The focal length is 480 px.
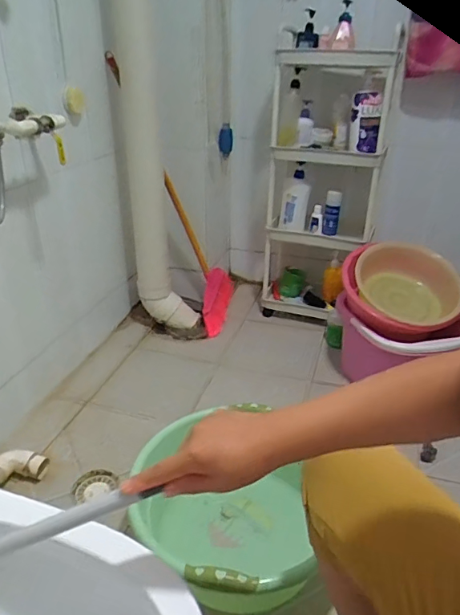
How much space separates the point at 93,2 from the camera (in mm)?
1213

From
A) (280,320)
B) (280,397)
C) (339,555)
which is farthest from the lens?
(280,320)

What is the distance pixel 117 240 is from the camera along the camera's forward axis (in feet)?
4.964

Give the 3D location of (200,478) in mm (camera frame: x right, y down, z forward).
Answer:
(-29, 167, 468)

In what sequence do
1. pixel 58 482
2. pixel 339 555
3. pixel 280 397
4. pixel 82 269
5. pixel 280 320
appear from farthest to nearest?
pixel 280 320 > pixel 82 269 > pixel 280 397 > pixel 58 482 > pixel 339 555

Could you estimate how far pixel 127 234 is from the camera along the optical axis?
1532 millimetres

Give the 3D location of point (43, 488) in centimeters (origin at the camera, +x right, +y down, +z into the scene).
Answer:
(-41.3, 40.1, 105.9)

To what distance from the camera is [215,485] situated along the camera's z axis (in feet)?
1.533

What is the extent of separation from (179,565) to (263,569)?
1.033ft

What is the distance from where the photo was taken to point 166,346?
1495 millimetres

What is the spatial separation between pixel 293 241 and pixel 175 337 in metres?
0.508

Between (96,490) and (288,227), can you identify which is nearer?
(96,490)

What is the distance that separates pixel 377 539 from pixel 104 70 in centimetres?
129.2

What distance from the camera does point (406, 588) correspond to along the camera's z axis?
561mm

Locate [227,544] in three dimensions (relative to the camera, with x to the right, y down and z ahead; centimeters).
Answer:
(-0.6, 48.7, 98.3)

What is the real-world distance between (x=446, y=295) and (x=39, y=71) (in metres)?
1.234

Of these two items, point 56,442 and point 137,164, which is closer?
point 56,442

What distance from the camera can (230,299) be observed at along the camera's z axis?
1716 millimetres

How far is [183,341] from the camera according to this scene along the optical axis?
5.077 ft

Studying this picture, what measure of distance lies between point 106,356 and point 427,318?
961 millimetres

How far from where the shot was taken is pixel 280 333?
5.312 feet

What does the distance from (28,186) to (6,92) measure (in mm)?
225

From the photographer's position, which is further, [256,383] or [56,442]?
[256,383]
